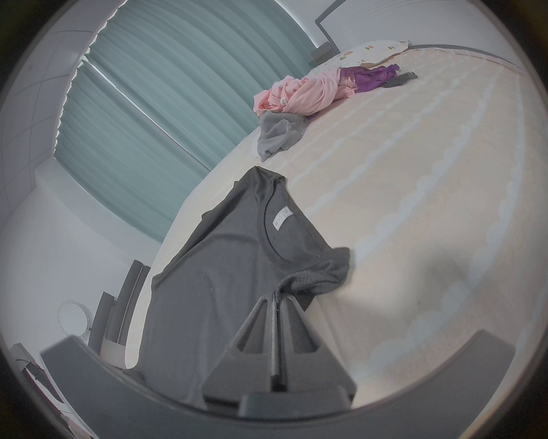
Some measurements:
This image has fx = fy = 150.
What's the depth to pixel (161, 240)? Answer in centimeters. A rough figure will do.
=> Maybe 209 centimeters.
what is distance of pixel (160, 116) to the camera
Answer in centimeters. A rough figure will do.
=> Approximately 106 centimeters.
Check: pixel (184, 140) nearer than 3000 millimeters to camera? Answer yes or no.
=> Yes.
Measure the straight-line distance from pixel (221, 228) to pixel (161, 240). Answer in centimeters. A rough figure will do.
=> Estimated: 253 centimeters.
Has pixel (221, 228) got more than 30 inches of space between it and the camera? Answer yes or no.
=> No.
